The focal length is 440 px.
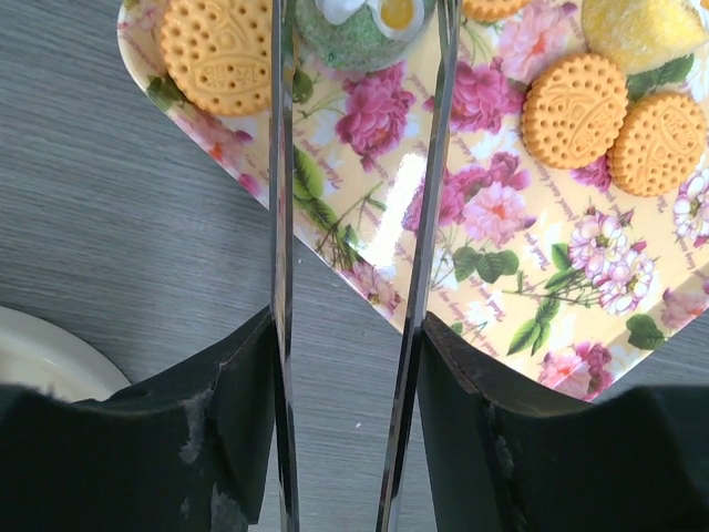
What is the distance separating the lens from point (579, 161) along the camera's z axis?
194 mm

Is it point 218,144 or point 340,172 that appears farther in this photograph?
point 340,172

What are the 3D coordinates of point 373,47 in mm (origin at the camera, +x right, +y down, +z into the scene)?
(6, -72, 142)

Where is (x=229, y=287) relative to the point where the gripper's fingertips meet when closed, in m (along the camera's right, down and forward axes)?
(-0.057, -0.008, 0.055)

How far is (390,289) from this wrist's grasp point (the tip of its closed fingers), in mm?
69

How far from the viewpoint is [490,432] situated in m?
0.063

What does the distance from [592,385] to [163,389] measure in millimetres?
253

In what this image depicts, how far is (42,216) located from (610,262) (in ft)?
0.901

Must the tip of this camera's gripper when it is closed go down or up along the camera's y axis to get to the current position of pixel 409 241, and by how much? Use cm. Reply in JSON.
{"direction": "up", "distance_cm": 3.0}

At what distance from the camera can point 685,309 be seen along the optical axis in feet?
0.804

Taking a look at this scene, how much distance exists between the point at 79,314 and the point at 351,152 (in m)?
0.144

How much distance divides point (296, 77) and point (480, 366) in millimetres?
135

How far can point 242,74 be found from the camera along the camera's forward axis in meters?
0.160

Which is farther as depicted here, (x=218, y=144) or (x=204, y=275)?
(x=204, y=275)

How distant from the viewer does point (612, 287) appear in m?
0.241

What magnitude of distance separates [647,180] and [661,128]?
24 mm

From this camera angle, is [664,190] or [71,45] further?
[664,190]

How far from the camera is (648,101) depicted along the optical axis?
0.634 feet

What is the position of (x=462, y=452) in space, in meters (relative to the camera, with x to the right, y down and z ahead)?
(0.019, 0.034, 0.079)

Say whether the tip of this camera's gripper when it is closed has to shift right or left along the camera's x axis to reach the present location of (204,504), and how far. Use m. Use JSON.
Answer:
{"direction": "left", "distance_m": 0.023}

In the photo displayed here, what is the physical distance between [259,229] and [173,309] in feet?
0.186

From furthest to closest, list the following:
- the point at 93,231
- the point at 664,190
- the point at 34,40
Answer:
the point at 664,190, the point at 93,231, the point at 34,40

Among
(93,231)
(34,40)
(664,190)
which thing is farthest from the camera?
(664,190)

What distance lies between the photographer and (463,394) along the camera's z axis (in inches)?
3.09

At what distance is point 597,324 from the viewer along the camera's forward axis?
0.820ft

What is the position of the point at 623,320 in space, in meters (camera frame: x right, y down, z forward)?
(0.157, 0.033, 0.253)

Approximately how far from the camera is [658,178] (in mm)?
206
